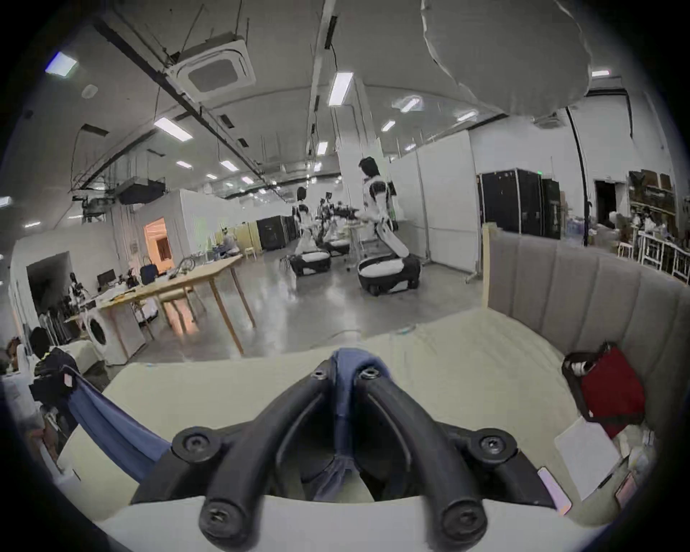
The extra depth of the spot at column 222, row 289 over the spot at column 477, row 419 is 11.4 ft.
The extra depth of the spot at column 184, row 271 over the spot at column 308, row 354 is 2.8 ft.
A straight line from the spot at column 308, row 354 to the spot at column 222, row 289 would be 12.9 ft long.
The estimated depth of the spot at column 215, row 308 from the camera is 9.1 ft.
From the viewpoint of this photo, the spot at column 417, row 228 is 10.2 ft away.
